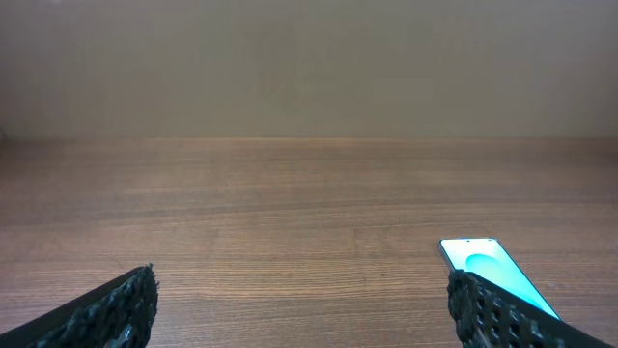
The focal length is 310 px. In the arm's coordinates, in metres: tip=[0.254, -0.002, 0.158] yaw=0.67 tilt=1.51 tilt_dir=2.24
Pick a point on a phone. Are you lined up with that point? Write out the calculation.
Phone: pixel (477, 255)
Spot straight below the gripper: below the picture
Gap right in the picture: about 0.188 m
Gap up in the picture: about 0.187 m
Picture right, in the arm's axes = (cos(yaw), sin(yaw)) = (cos(0.67), sin(0.67)) = (0.784, 0.621)
Picture up, in the arm's axes = (-sin(yaw), cos(yaw)) = (-0.621, 0.784)
Move = gap right * picture right + gap up * picture up = 0.188 * (0.784, 0.621) + 0.187 * (-0.621, 0.784) = (0.031, 0.263) m
New position = tip + move = (0.254, -0.002) + (0.031, 0.263) = (0.285, 0.261) m
Length of the move = sqrt(0.031^2 + 0.263^2) = 0.265 m
Lined up (within 0.02 m)? 0.265 >= 0.02, so no
